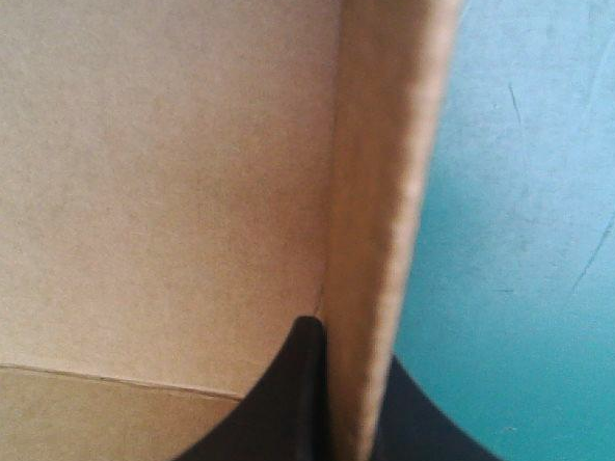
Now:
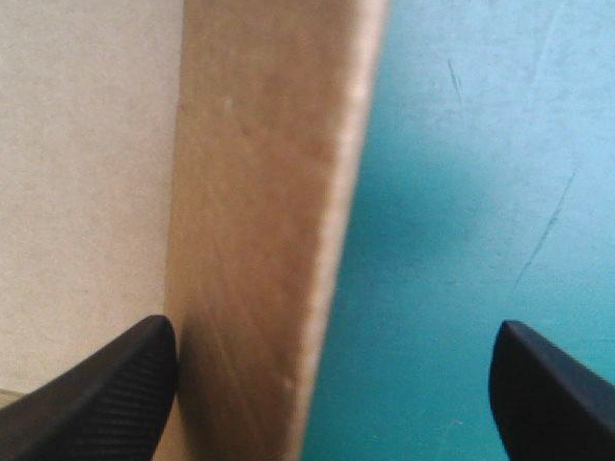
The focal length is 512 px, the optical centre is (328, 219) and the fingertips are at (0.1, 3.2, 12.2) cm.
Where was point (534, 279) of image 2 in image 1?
[587, 289]
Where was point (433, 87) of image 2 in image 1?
[494, 108]
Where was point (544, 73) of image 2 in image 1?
[598, 96]
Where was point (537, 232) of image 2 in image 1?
[591, 244]
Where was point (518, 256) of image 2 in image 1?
[573, 267]
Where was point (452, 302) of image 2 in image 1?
[509, 310]
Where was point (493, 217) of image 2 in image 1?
[550, 229]
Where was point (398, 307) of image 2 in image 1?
[456, 314]
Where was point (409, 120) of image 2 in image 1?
[472, 138]
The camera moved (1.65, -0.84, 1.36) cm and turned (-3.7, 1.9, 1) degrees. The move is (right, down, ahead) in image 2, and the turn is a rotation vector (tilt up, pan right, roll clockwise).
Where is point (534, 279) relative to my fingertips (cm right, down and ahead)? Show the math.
Same point in image 1: (587, 289)
Lens distortion: small
With the camera's turn undone = (587, 289) rotated by (3.7, -1.9, -1) degrees = (565, 250)
Disparity in x = 565 - 534 = 31 px
Pixels from centre = 565 - 328 = 237 px
Depth = (focal length · move right - pixels from centre · move ahead) / disparity = (512 · 1.65 - 237 · 1.36) / 31 = (844.8 - 322.32) / 31 = 522.48 / 31 = 16.9 cm
Right of the camera = (x - centre x) · depth / focal length = (534 - 328) · 16.9 / 512 = 6.8 cm
Down from the camera = (y - centre y) · depth / focal length = (279 - 219) · 16.9 / 512 = 2.0 cm
Offset = (right, down, depth) - fingertips = (6.8, 2.0, 16.9) - (0.1, 3.2, 12.2) = (6.7, -1.2, 4.7) cm
Is that point where the fingertips would close? no
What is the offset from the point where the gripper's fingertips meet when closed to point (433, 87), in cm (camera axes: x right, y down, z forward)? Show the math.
Same point in image 1: (494, 108)
Lens distortion: small
With the camera's turn undone = (494, 108) rotated by (3.7, -1.9, -1) degrees = (476, 71)
Disparity in x = 476 - 433 = 43 px
Pixels from centre = 476 - 328 = 148 px
Depth = (focal length · move right - pixels from centre · move ahead) / disparity = (512 · 1.65 - 148 · 1.36) / 43 = (844.8 - 201.28) / 43 = 643.52 / 43 = 15.0 cm
Right of the camera = (x - centre x) · depth / focal length = (433 - 328) · 15.0 / 512 = 3.1 cm
Down from the camera = (y - centre y) · depth / focal length = (87 - 219) · 15.0 / 512 = -3.9 cm
Offset = (right, down, depth) - fingertips = (3.1, -3.9, 15.0) - (0.1, 3.2, 12.2) = (3.0, -7.1, 2.8) cm
Is that point where the fingertips would close? no
